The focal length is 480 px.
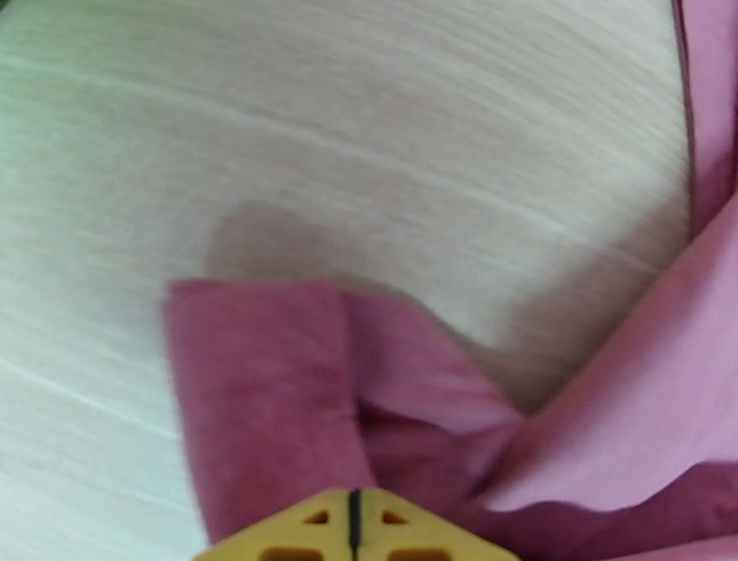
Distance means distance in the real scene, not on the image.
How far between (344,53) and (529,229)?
6.8 cm

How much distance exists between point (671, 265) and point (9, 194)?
20.6 centimetres

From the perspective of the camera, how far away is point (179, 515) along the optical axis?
0.417 ft

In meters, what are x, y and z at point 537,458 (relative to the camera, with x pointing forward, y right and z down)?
(0.123, 0.048, 0.050)

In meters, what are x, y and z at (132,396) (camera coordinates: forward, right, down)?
(0.121, -0.067, 0.033)

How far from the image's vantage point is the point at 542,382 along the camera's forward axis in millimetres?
132

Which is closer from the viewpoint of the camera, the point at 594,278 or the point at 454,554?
the point at 454,554

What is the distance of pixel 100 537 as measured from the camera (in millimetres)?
126

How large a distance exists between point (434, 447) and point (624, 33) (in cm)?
14.0

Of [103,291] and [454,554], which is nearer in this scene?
[454,554]

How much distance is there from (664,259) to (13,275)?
202 mm

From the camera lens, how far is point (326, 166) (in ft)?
0.39

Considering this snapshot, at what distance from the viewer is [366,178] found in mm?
120

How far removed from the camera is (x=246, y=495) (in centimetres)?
11.6

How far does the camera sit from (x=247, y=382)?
11.8 centimetres

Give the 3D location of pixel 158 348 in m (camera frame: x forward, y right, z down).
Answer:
(0.120, -0.057, 0.019)

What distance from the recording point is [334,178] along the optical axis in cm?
11.9

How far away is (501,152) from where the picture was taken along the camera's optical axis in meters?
0.12

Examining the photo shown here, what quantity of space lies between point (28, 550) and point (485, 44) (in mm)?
237

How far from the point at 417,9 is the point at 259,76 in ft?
0.15

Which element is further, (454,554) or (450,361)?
(450,361)
